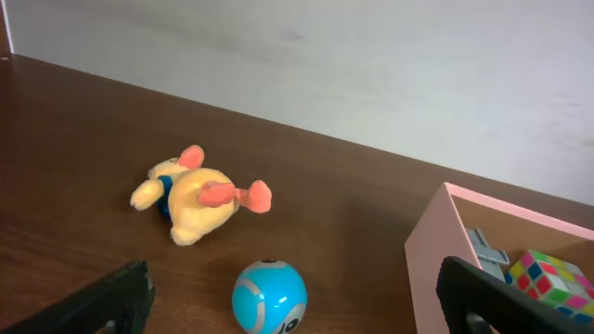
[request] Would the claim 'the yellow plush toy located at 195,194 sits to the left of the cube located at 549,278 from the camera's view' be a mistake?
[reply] no
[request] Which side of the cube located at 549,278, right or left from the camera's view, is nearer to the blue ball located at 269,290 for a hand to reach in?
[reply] left
